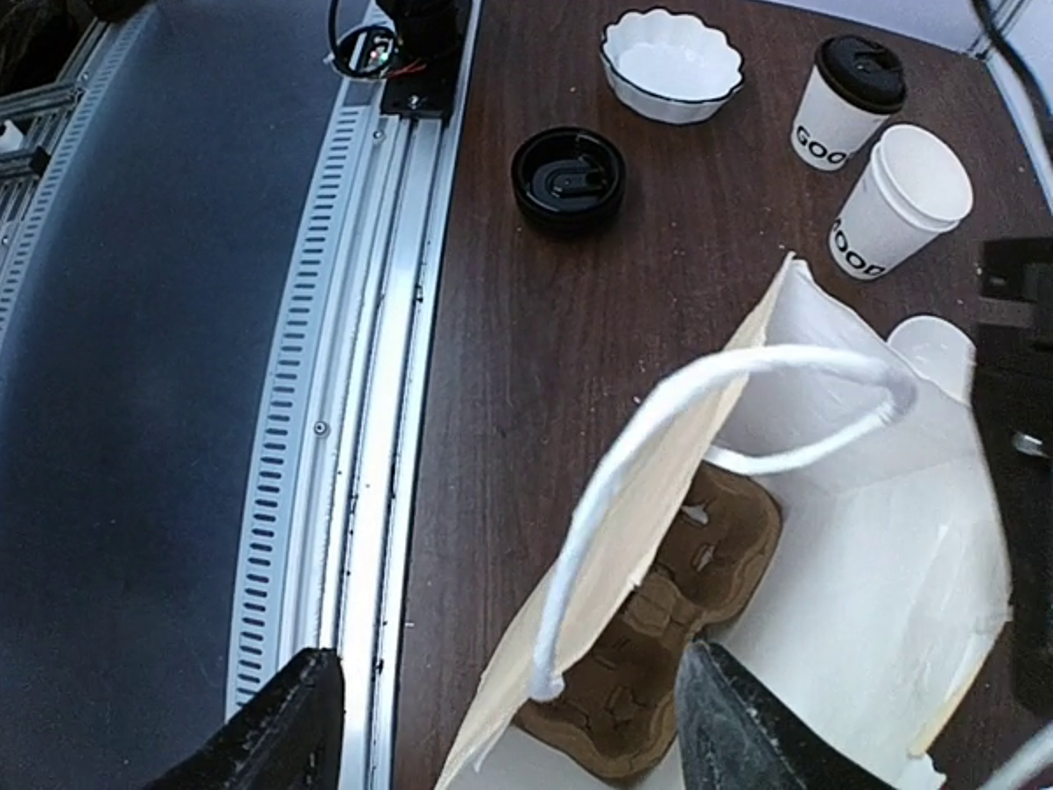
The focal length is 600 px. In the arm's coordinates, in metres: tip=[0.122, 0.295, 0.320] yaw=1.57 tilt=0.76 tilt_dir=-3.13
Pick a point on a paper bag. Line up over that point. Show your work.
Paper bag: pixel (871, 622)
Going straight down, the gripper lands at: (512, 601)
Offset right in the image ≈ 0.150 m
Offset up in the image ≈ -0.014 m
Image right, in the arm's axes = (cos(yaw), sin(yaw)) = (cos(1.57), sin(1.57)) = (0.001, 1.000)
Image up, in the arm's axes = (-sin(yaw), cos(yaw)) = (-1.000, 0.001)
Move = offset right * image right + offset up * image up = 0.150 * (0.001, 1.000) + (-0.014) * (-1.000, 0.001) = (0.014, 0.150) m
Target = tip + move = (0.122, 0.295) + (0.014, 0.150) = (0.136, 0.445) m
Length of the move = sqrt(0.014^2 + 0.150^2) = 0.151 m
Lined up already (within 0.02 m)? 0.151 >= 0.02, so no
